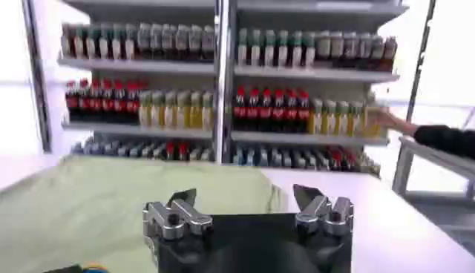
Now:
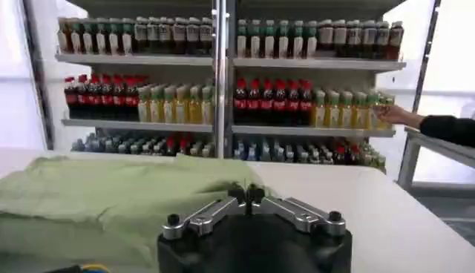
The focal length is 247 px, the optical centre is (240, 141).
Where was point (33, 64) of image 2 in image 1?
[33, 68]
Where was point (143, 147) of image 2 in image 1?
[142, 152]
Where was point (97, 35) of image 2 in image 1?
[100, 41]
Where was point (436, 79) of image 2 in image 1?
[429, 90]
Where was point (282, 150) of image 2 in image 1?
[280, 157]
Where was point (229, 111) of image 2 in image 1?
[229, 118]
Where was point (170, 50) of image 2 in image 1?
[172, 58]
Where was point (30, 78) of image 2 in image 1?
[30, 81]
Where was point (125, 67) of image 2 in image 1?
[126, 72]
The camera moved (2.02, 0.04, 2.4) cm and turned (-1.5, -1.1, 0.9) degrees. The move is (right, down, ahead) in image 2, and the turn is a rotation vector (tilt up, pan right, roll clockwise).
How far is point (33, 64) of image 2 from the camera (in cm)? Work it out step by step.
Same point in image 1: (33, 68)
Lens distortion: small
Without the rotation = (33, 68) rotated by (1.5, 1.1, -0.9) degrees = (38, 65)
Parallax in x = 38 - 33 = 5 px, too small to triangulate
Estimated depth ≈ 196.5 cm
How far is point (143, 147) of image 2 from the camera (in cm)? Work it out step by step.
Same point in image 1: (142, 152)
Lens distortion: small
Without the rotation = (142, 152) rotated by (1.5, 1.1, -0.9) degrees = (148, 147)
Parallax in x = 148 - 143 = 5 px, too small to triangulate
Estimated depth ≈ 145.1 cm
